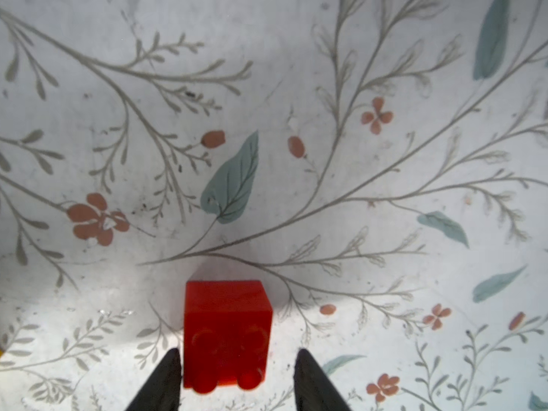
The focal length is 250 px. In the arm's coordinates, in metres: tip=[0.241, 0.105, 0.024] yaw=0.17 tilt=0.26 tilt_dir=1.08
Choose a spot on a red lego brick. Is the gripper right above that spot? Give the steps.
Red lego brick: pixel (228, 308)
Going straight down, the gripper lands at: (242, 362)
Offset right in the image ≈ -0.005 m
Offset up in the image ≈ 0.023 m
Image right, in the arm's axes = (cos(yaw), sin(yaw)) = (cos(0.17), sin(0.17)) = (0.986, 0.169)
Image up, in the arm's axes = (-sin(yaw), cos(yaw)) = (-0.169, 0.986)
Move = offset right · image right + offset up · image up = -0.005 · (0.986, 0.169) + 0.023 · (-0.169, 0.986) = (-0.009, 0.022) m
New position = tip + move = (0.241, 0.105) + (-0.009, 0.022) = (0.232, 0.127) m
Distance to move = √((-0.009)² + 0.022²) = 0.024 m
Lined up (within 0.02 m)? 0.024 ≥ 0.02, so no
